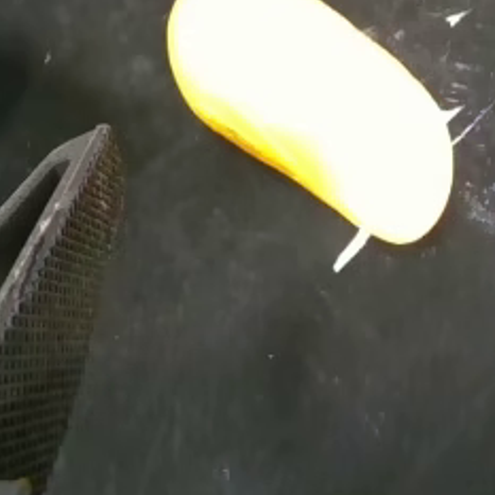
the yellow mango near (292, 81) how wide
Around 5.5 centimeters, I'd say.
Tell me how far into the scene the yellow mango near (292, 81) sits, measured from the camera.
22.6 centimeters.
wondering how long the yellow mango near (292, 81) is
11.5 centimeters, roughly.
